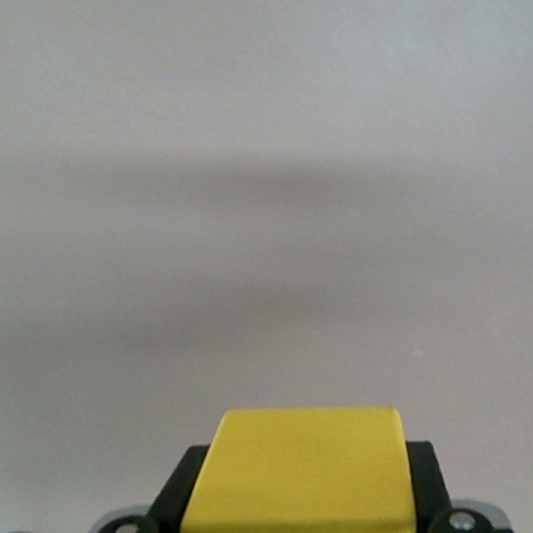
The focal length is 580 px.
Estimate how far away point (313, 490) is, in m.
0.127
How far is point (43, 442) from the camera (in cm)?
50.8
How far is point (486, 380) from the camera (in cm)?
48.1
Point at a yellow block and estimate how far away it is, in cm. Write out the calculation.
Location: (299, 524)
Edge pixels: (186, 511), (414, 511)
Size in pixels = 414 − 186 = 228 px
True size ≈ 4.9 cm
Depth = focal length × true size ÷ size in pixels = 580 × 4.9 ÷ 228 = 12.5 cm
